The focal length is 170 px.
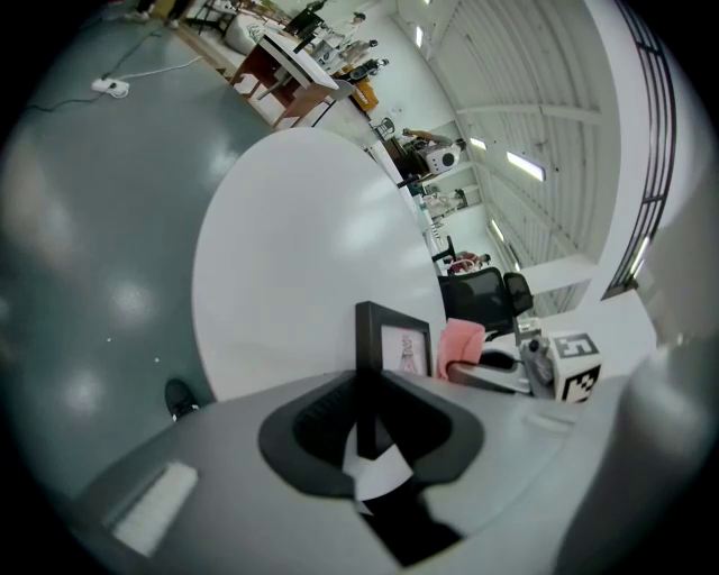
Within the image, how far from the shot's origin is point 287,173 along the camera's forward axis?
0.107 m

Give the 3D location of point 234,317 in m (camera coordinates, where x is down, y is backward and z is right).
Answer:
(0.014, -0.065, -0.060)

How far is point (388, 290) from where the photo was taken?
19.4 cm

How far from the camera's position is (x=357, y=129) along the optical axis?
3.195m

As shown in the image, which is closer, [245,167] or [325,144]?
[245,167]

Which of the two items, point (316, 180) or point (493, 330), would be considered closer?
point (316, 180)

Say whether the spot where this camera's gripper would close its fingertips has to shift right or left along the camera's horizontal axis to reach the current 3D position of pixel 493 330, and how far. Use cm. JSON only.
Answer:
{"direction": "right", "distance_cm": 101.1}

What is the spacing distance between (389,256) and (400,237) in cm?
7.7

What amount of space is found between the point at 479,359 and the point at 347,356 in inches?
6.84

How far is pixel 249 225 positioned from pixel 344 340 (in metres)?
0.096

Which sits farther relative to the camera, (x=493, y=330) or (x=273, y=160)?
(x=493, y=330)

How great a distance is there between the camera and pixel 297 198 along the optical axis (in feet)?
0.367

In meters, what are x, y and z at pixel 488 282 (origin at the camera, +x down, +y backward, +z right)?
(-0.041, -1.201, 0.998)

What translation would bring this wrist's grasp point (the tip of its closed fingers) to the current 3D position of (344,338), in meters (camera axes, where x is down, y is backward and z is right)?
(-0.016, -0.009, -0.023)

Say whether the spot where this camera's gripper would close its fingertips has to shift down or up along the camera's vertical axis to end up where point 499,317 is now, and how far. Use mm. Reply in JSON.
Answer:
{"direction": "down", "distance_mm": 180}

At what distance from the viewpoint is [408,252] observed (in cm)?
29.5

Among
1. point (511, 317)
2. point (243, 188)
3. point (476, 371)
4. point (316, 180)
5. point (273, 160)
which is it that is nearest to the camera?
point (243, 188)

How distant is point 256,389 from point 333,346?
2.09 inches

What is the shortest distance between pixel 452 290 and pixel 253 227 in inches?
55.50

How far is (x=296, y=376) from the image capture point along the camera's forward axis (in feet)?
0.270

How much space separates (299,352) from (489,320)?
4.814 ft

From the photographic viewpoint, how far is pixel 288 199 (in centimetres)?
10.5

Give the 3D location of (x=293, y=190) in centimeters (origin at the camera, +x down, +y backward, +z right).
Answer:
(-7.2, -11.1, -5.3)

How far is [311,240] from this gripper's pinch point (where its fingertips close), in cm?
9.8

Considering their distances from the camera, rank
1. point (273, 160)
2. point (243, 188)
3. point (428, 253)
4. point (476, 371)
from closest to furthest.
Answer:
point (243, 188), point (273, 160), point (476, 371), point (428, 253)

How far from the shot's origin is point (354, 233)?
0.163 metres

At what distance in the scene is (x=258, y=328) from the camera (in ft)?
0.242
